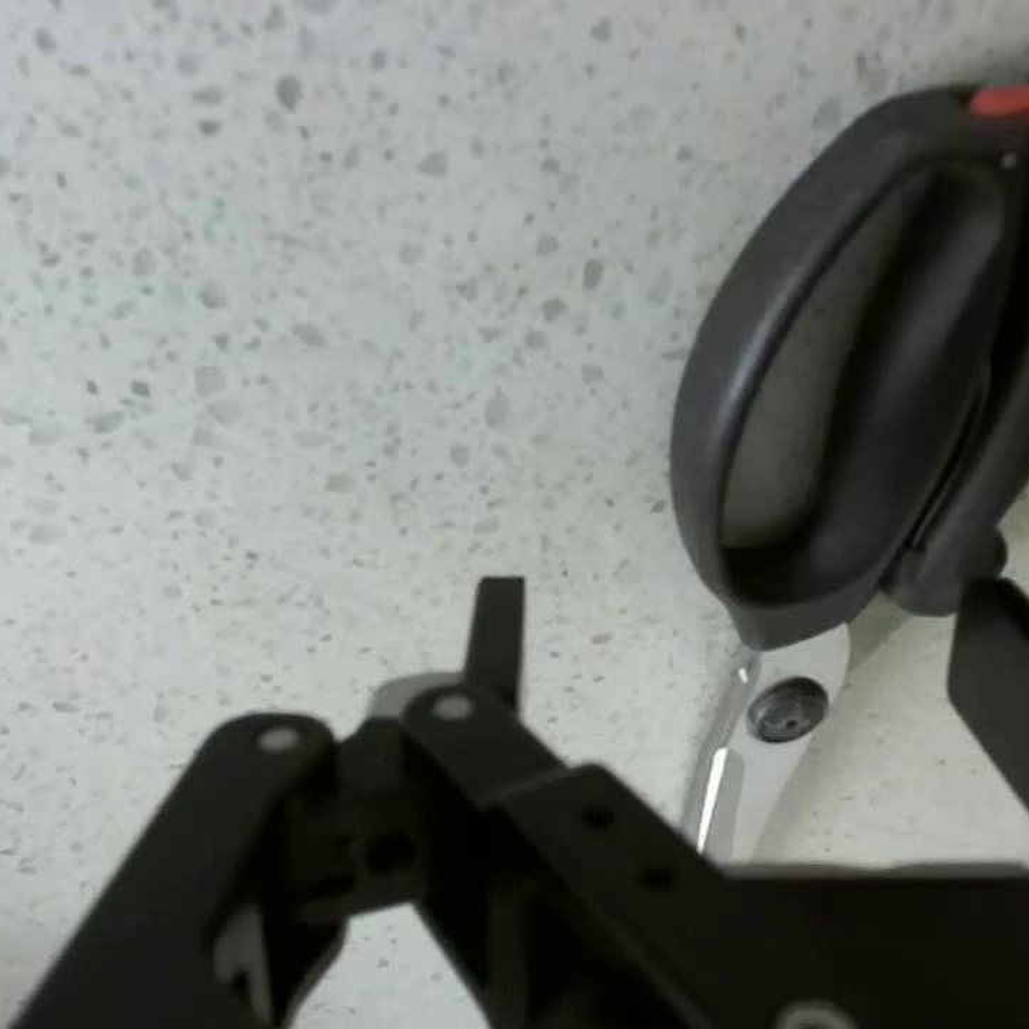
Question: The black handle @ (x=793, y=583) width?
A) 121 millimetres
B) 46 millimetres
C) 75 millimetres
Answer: B) 46 millimetres

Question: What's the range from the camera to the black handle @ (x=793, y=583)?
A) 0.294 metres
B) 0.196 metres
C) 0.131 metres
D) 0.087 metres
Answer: B) 0.196 metres

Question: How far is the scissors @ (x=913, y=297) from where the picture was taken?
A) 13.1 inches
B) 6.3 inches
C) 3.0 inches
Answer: B) 6.3 inches

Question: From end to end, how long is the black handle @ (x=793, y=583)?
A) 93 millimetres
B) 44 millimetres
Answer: A) 93 millimetres

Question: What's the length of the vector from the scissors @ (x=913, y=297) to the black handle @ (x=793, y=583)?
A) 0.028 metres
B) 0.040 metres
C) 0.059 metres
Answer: C) 0.059 metres

